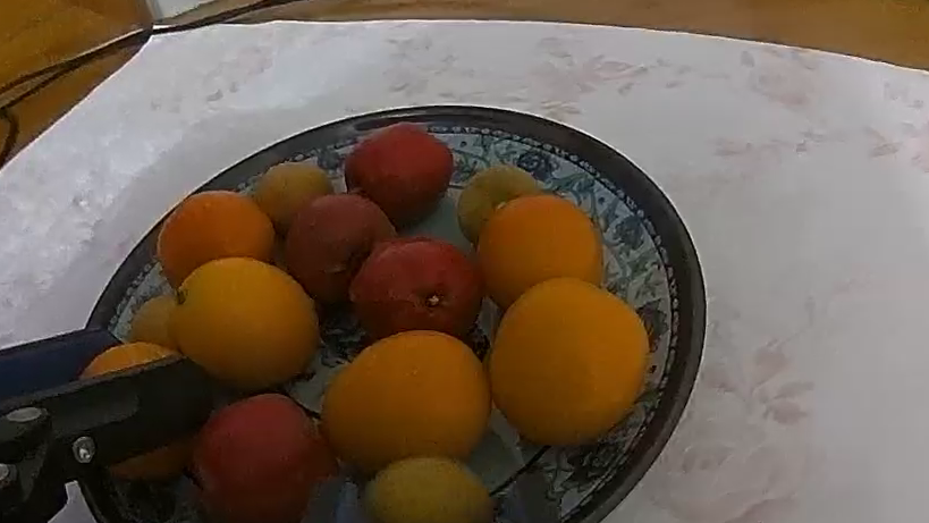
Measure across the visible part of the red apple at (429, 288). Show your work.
Physical size ≈ 3.2 cm
Edges: (351, 288), (482, 288)
Size in the image = 482 - 351 = 131 px
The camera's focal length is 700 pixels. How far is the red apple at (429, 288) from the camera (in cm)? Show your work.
Depth = focal length × physical size / size in the image = 700 × 3.2 / 131 = 17.1 cm
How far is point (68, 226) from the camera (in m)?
0.275
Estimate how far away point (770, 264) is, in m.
0.186
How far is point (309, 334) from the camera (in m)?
0.175
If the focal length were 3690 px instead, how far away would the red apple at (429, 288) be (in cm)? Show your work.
Depth = focal length × physical size / size in the image = 3690 × 3.2 / 131 = 90.1 cm
